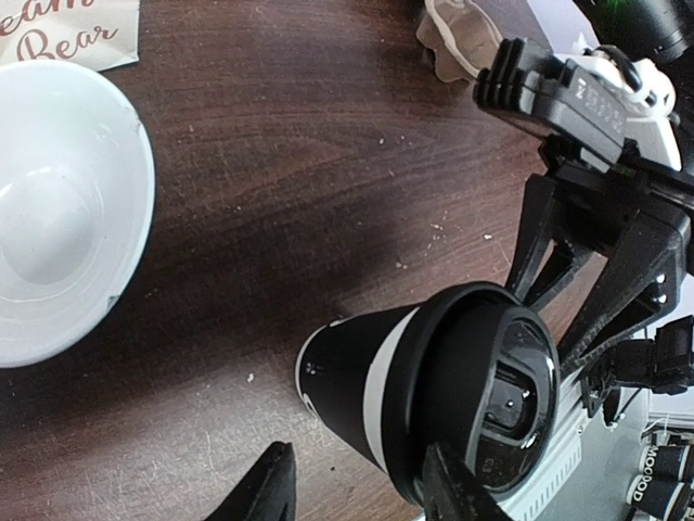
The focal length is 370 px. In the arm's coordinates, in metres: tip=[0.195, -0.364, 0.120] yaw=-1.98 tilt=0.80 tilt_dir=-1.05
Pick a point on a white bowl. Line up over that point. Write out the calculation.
White bowl: pixel (76, 151)
Spot straight below the gripper: (253, 399)
Offset right in the picture ~ -0.103 m
Offset up in the picture ~ 0.109 m
Picture right, in the arm's axes = (cos(yaw), sin(yaw)) = (cos(-1.98), sin(-1.98)) = (-0.398, -0.917)
Picture up, in the arm's axes = (-sin(yaw), cos(yaw)) = (0.917, -0.398)
Move = offset right * picture right + offset up * picture up = -0.103 * (-0.398, -0.917) + 0.109 * (0.917, -0.398) = (0.141, 0.051) m
Target = tip + move = (0.195, -0.364) + (0.141, 0.051) = (0.336, -0.313) m
Length of the move = sqrt(0.141**2 + 0.051**2) = 0.150 m
Lined up before the move (within 0.02 m)? 0.150 >= 0.02, so no
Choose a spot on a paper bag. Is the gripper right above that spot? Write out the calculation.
Paper bag: pixel (90, 33)
Spot straight below the gripper: (253, 399)
Offset right in the picture ~ -0.119 m
Offset up in the picture ~ 0.177 m
Picture right, in the arm's axes = (cos(yaw), sin(yaw)) = (cos(-1.98), sin(-1.98)) = (-0.398, -0.917)
Picture up, in the arm's axes = (-sin(yaw), cos(yaw)) = (0.917, -0.398)
Move = offset right * picture right + offset up * picture up = -0.119 * (-0.398, -0.917) + 0.177 * (0.917, -0.398) = (0.210, 0.039) m
Target = tip + move = (0.195, -0.364) + (0.210, 0.039) = (0.405, -0.325) m
Length of the move = sqrt(0.210**2 + 0.039**2) = 0.214 m
Lined up (within 0.02 m)? 0.214 >= 0.02, so no
